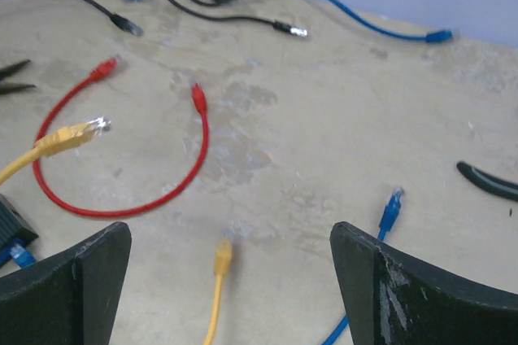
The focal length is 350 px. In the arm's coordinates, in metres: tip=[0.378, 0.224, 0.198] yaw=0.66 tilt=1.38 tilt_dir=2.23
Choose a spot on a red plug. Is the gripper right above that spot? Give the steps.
Red plug: pixel (198, 93)
Going straight down, the gripper lands at: (237, 335)
Error right in the picture ≈ -0.041 m
Error up in the picture ≈ 0.247 m
Picture right, in the arm's axes = (cos(yaw), sin(yaw)) = (cos(0.66), sin(0.66)) = (0.790, 0.613)
Picture up, in the arm's axes = (-sin(yaw), cos(yaw)) = (-0.613, 0.790)
Move = error right × picture right + error up × picture up = -0.041 × (0.790, 0.613) + 0.247 × (-0.613, 0.790) = (-0.184, 0.170) m
Target = tip + move = (0.378, 0.224) + (-0.184, 0.170) = (0.194, 0.394) m
Length of the move = √((-0.184)² + 0.170²) = 0.251 m
Lined up (within 0.02 m)? 0.251 ≥ 0.02, so no
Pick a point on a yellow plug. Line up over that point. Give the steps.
Yellow plug: pixel (68, 137)
Going straight down, the gripper lands at: (237, 335)
Error right in the picture ≈ -0.094 m
Error up in the picture ≈ 0.078 m
Picture right, in the arm's axes = (cos(yaw), sin(yaw)) = (cos(0.66), sin(0.66)) = (0.790, 0.613)
Picture up, in the arm's axes = (-sin(yaw), cos(yaw)) = (-0.613, 0.790)
Move = error right × picture right + error up × picture up = -0.094 × (0.790, 0.613) + 0.078 × (-0.613, 0.790) = (-0.122, 0.004) m
Target = tip + move = (0.378, 0.224) + (-0.122, 0.004) = (0.256, 0.228) m
Length of the move = √((-0.122)² + 0.004²) = 0.122 m
Lined up already (within 0.02 m)? 0.122 ≥ 0.02, so no
